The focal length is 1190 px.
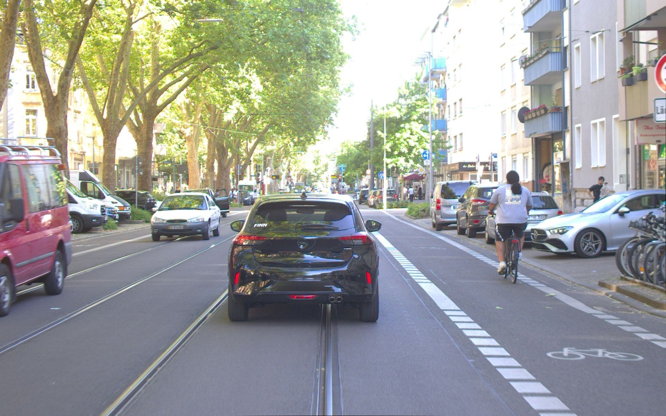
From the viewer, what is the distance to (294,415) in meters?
7.92

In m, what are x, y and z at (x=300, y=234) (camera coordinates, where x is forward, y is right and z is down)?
(12.54, -0.31, 0.32)

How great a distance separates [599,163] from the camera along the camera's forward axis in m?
47.6

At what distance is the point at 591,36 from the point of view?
1929 inches

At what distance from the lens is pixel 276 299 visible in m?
12.5

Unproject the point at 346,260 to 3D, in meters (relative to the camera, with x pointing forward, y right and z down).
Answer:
(12.58, 0.17, 0.60)

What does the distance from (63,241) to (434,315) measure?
551 cm

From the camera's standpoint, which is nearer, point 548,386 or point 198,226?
point 548,386

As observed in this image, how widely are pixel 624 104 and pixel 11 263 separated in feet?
108

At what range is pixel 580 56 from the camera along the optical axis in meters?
50.6

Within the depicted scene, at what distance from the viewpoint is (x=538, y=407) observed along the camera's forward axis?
28.2ft

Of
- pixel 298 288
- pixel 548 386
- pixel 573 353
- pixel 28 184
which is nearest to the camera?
pixel 548 386

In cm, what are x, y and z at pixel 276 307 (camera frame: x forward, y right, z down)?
(1304, -60, 113)

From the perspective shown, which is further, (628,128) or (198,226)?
(628,128)

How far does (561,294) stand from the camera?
17.9 metres

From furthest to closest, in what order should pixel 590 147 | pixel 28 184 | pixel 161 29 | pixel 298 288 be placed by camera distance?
pixel 161 29 → pixel 590 147 → pixel 28 184 → pixel 298 288

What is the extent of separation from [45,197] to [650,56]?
94.6ft

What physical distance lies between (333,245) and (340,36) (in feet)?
161

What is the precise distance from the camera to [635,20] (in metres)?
36.5

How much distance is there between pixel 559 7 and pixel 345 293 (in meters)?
44.0

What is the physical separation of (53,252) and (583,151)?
37.6m

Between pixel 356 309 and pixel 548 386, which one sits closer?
pixel 548 386

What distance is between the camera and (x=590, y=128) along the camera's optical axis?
164 ft
